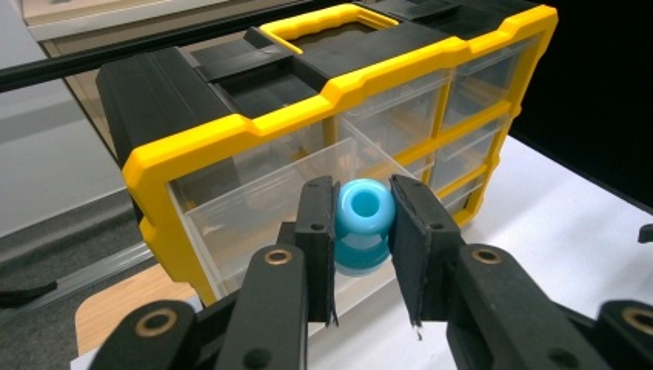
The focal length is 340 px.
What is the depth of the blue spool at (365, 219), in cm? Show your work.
Physical span ≈ 2.9 cm
Edges: (363, 275), (367, 178)
Apparent span = √((367 − 363)² + (275 − 178)²) = 97 px
Distance = focal length × physical span ÷ apparent span = 340 × 2.9 ÷ 97 = 10.2 cm
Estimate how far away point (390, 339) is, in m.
0.41
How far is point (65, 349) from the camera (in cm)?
103.9
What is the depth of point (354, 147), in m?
0.23
